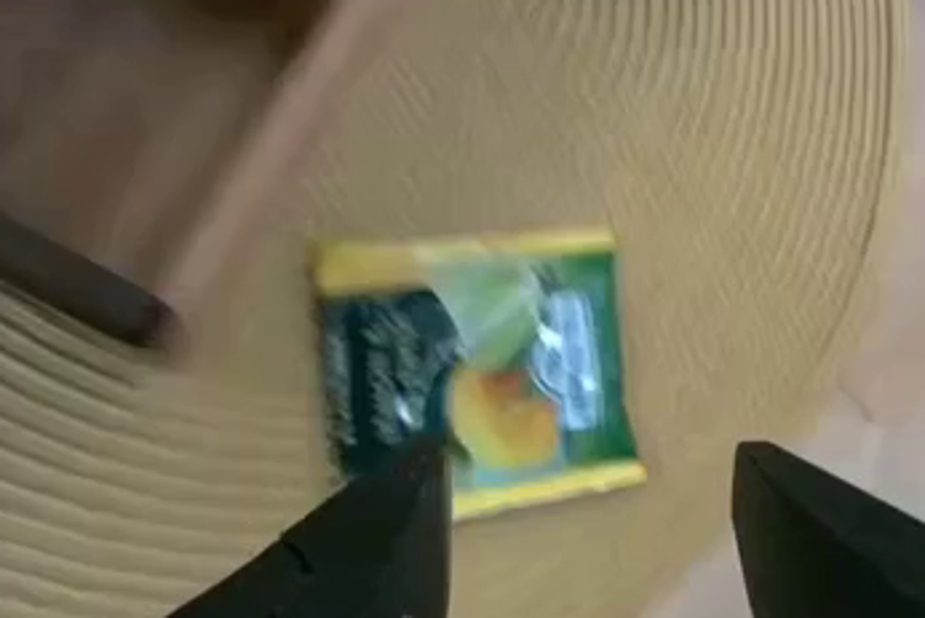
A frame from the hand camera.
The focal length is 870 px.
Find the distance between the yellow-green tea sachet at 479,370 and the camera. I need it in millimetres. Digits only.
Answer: 208
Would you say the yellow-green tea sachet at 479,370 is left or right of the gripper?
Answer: left
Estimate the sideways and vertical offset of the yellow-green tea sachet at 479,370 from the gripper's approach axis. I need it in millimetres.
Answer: 22 left, 26 down
